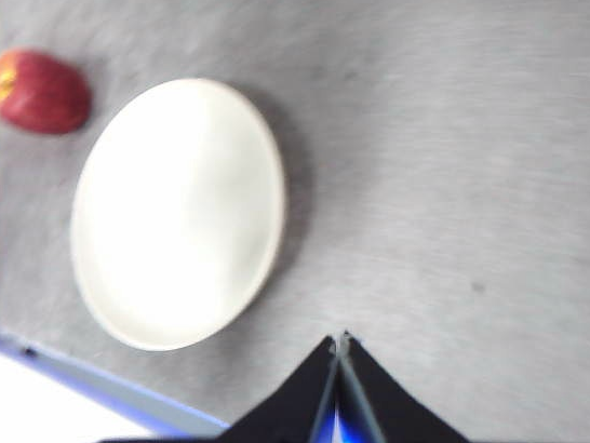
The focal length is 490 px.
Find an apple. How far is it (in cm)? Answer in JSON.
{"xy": [41, 94], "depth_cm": 40.4}
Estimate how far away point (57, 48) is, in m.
0.482
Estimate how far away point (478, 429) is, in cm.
27.2
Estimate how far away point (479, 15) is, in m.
0.299
